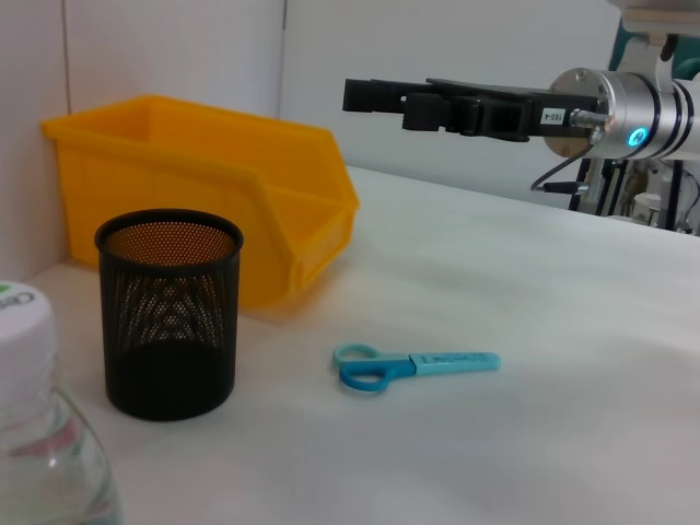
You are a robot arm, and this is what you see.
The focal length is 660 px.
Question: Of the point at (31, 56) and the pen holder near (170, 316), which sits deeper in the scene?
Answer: The point at (31, 56), it's more distant.

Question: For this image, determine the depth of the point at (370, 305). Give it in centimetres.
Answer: The camera is 55.0 centimetres from the point at (370, 305).

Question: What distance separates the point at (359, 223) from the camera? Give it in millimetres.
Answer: Approximately 719 millimetres.

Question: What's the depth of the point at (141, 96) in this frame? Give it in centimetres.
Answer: The depth is 61.5 centimetres.

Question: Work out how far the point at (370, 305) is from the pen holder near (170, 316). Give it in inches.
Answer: Straight line: 8.4 inches.

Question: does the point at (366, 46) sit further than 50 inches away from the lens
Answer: no

